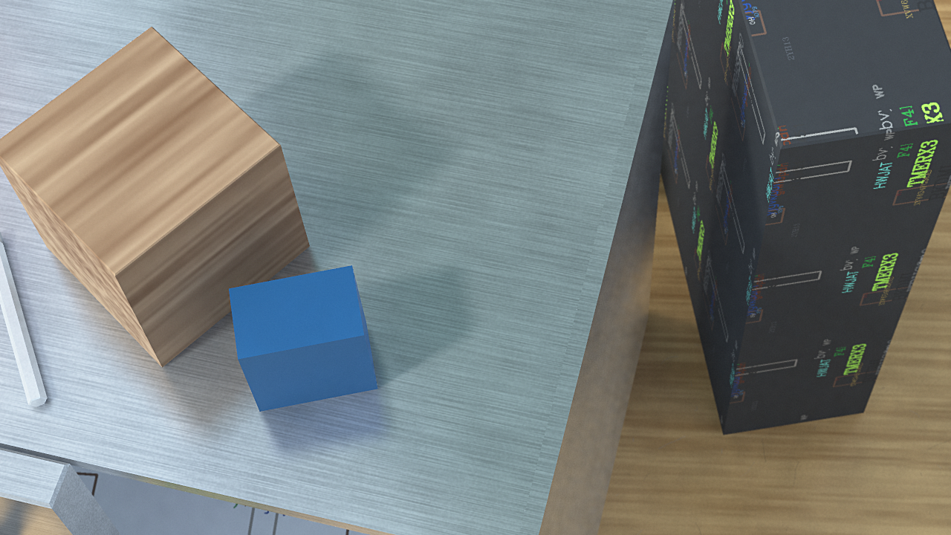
The picture puts the cube located at [155, 192] at a depth of 44.6 centimetres.
For the spot at pixel [657, 217] versus the spot at pixel [403, 183], the deeper object is the spot at pixel [657, 217].
The range from the camera to the block located at [302, 338] is 44.8 centimetres.
The range from the camera to the spot at pixel [732, 158] is 60.0 centimetres.
By my estimate, the spot at pixel [822, 403] is 70.6 centimetres from the camera.
The range from the camera to the spot at pixel [877, 296] is 62.2 centimetres.
The distance from the camera to the spot at pixel [784, 310] is 62.1 centimetres.
distance from the spot at pixel [822, 403] to the spot at pixel [403, 183] is roughly 27.2 centimetres
